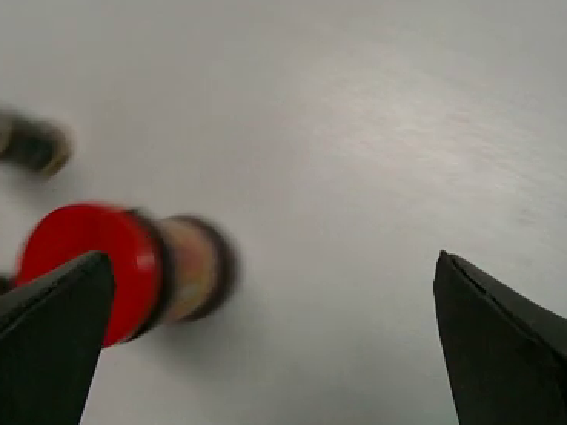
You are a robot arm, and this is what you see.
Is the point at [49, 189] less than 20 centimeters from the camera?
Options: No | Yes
No
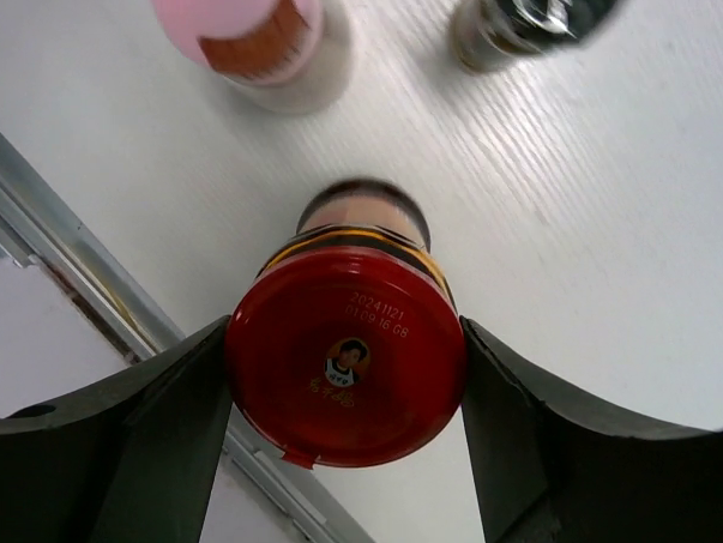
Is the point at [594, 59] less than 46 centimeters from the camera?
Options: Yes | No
Yes
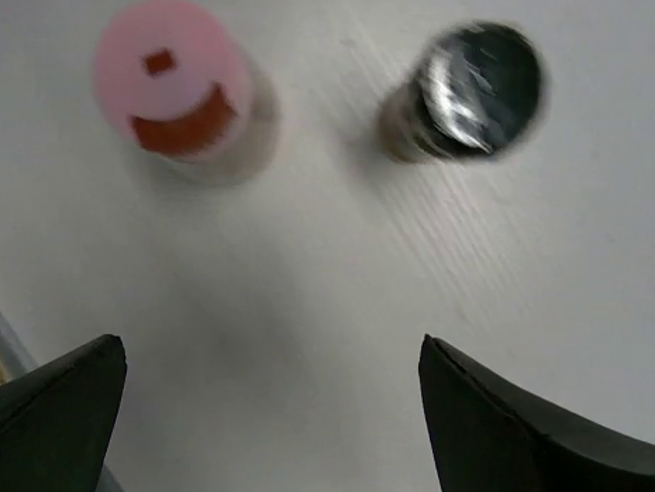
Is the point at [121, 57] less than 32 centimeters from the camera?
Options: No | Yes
Yes
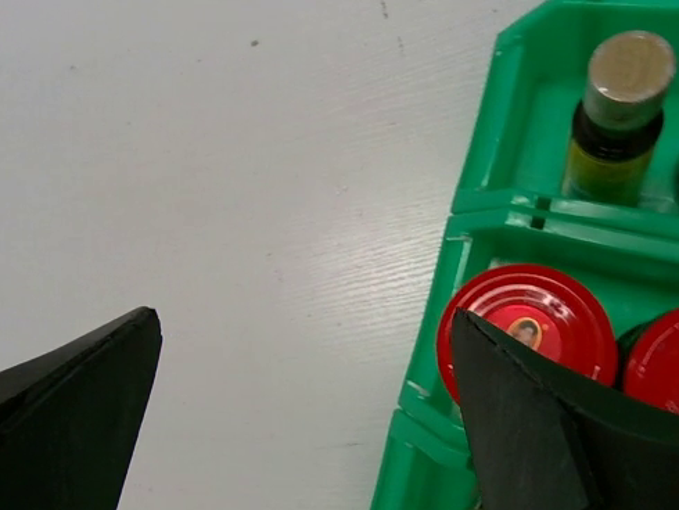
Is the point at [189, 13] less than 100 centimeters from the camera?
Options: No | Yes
Yes
